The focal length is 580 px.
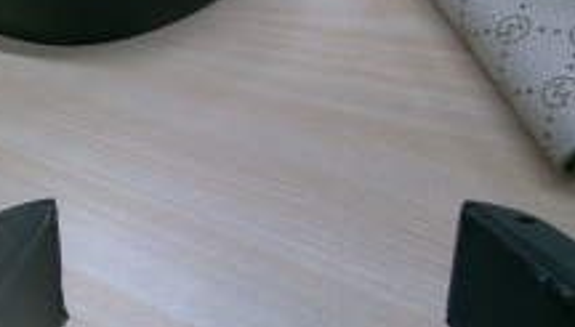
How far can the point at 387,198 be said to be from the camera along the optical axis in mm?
168

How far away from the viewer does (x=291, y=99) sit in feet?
0.63

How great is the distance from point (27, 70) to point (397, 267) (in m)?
0.16

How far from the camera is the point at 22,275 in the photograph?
0.08 m

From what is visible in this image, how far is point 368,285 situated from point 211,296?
42 mm

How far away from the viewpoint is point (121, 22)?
8.36 inches

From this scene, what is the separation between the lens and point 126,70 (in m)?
0.21

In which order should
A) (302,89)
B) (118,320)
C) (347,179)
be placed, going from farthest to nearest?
(302,89), (347,179), (118,320)

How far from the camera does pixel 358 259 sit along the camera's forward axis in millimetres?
158

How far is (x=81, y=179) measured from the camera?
182 mm

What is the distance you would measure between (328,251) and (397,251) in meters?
0.02

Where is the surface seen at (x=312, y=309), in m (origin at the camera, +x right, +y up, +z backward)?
(0.006, -0.038, -0.151)

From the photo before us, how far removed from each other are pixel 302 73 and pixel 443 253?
3.04 inches

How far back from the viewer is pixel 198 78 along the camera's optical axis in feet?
0.67

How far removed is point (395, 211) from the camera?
16.5 centimetres

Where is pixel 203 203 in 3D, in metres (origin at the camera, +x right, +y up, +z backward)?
(-0.025, -0.012, -0.172)

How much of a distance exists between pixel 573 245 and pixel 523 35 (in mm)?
102

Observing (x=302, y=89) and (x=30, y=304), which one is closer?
(x=30, y=304)

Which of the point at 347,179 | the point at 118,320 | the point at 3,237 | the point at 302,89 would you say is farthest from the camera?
the point at 302,89

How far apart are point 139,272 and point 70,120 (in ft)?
0.23

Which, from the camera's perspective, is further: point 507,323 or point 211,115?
point 211,115

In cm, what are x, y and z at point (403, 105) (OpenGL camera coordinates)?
(3.5, 1.8, -18.7)

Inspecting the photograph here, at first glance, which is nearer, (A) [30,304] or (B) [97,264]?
(A) [30,304]
